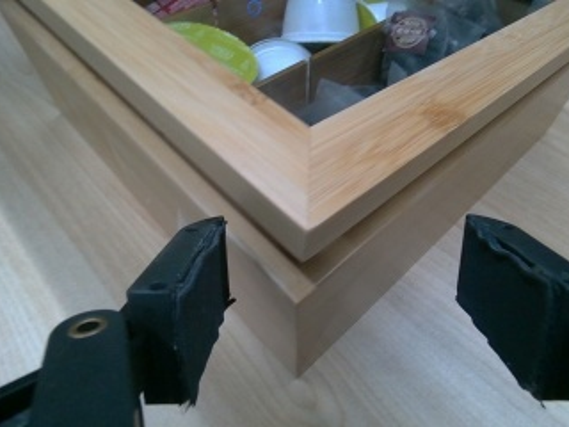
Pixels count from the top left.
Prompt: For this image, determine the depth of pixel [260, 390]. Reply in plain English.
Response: Roughly 0.155 meters.

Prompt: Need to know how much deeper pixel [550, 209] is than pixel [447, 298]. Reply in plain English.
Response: 0.030 meters.

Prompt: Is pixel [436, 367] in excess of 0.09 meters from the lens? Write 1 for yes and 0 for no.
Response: 1

